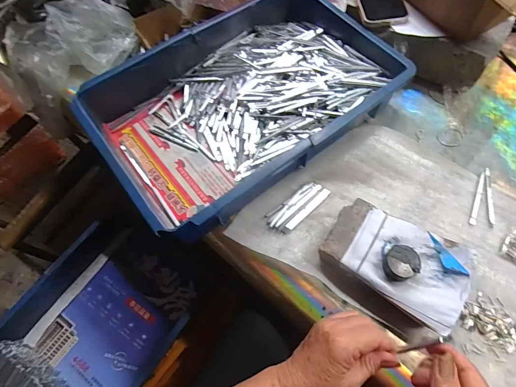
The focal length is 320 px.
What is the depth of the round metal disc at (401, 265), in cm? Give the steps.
Endpoints: (382, 262), (421, 262)
True span ≈ 4.6 cm
Span in the image = 421 - 382 = 39 px
Distance from the camera = focal length * true span / span in the image = 320 * 4.6 / 39 = 37.7 cm
